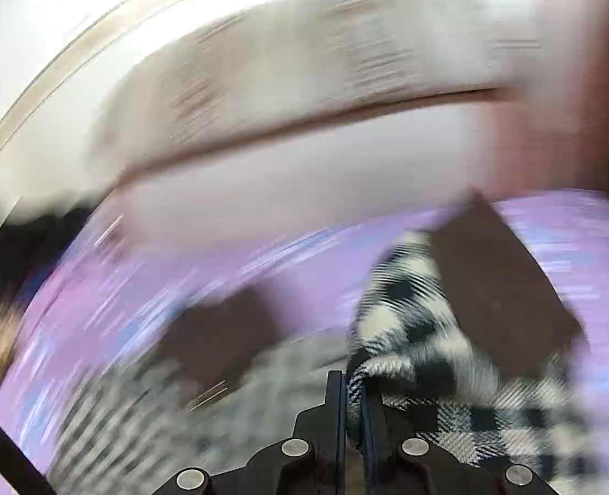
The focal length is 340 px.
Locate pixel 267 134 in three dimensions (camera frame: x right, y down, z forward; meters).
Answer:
(-0.060, -0.177, 0.502)

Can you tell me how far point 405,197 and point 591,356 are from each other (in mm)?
349

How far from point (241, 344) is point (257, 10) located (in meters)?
0.633

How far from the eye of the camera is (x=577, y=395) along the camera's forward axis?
0.160 metres

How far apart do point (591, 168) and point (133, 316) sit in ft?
2.458

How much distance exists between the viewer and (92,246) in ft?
2.091

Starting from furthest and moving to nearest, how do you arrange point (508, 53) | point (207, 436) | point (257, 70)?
1. point (257, 70)
2. point (508, 53)
3. point (207, 436)

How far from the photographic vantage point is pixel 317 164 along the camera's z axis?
0.499m

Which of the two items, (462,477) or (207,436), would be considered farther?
(207,436)

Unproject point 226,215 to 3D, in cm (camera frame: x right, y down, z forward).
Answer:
(-13.4, -5.6, 56.7)

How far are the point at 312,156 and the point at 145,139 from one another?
31.5 cm

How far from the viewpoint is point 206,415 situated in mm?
251

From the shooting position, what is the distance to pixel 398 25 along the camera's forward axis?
0.418 metres

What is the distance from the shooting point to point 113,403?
0.950ft

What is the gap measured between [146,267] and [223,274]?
0.200 meters

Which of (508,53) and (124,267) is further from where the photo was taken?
(124,267)

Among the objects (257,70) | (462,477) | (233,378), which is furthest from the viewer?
(257,70)

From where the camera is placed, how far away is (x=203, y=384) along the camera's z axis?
281 mm

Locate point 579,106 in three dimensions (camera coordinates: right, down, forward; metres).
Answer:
(0.406, -0.239, 0.354)

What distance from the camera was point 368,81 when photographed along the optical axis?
0.429 metres

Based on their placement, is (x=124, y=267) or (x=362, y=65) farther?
(x=124, y=267)

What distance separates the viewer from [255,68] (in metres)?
0.480

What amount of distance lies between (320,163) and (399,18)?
0.890 feet
